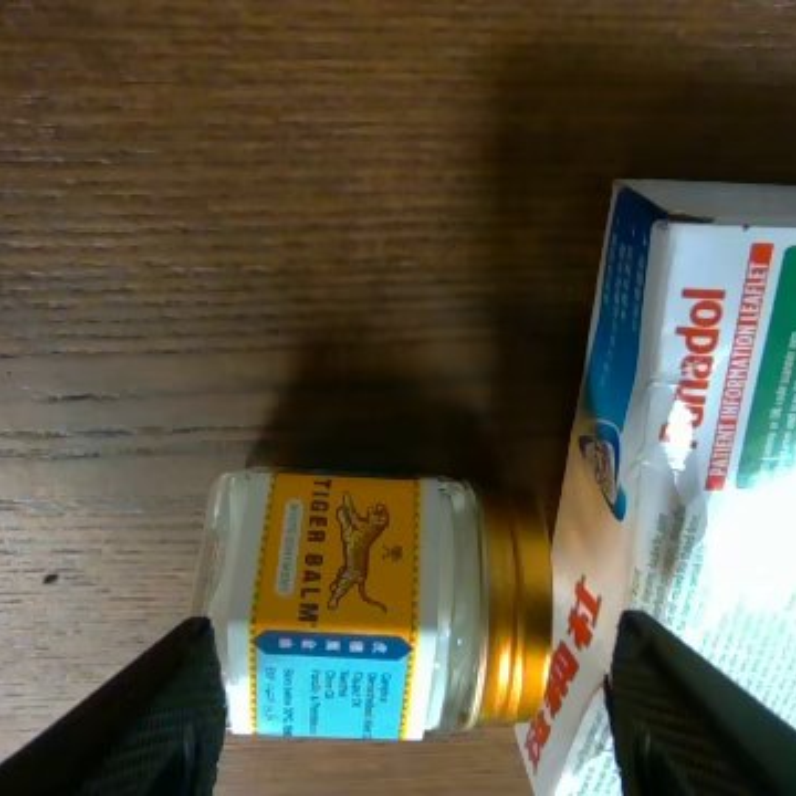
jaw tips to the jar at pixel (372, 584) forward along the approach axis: 1.0 centimeters
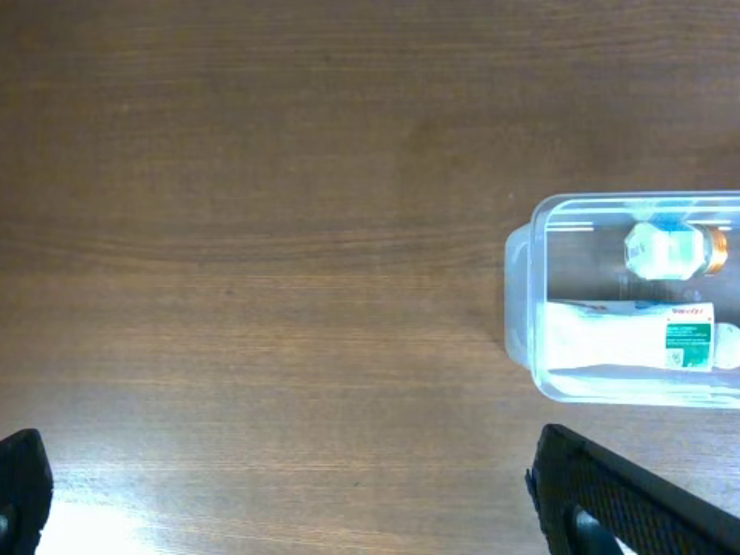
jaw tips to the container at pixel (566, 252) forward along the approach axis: 30.9 centimeters
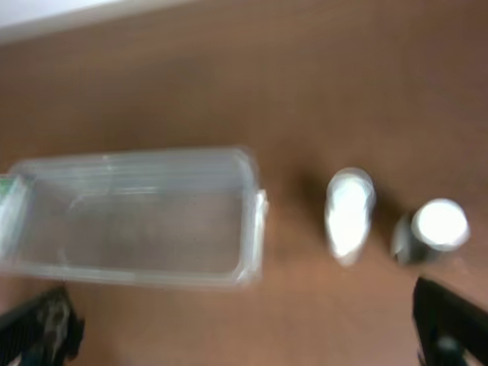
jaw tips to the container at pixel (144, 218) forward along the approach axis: 31.6 centimeters
